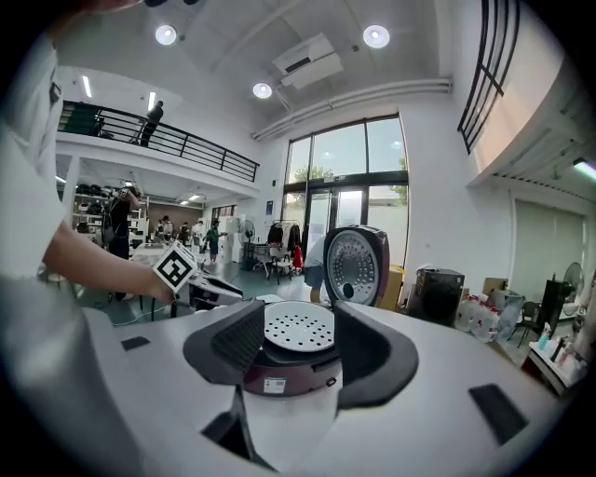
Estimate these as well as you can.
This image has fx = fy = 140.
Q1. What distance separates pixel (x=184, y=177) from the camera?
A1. 3048 millimetres

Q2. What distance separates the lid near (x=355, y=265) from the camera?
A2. 390 millimetres

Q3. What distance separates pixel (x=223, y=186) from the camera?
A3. 4015 millimetres

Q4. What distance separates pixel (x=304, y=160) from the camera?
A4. 4252 millimetres

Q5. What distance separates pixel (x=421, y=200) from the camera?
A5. 2226 millimetres

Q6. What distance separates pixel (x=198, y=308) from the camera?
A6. 259 millimetres

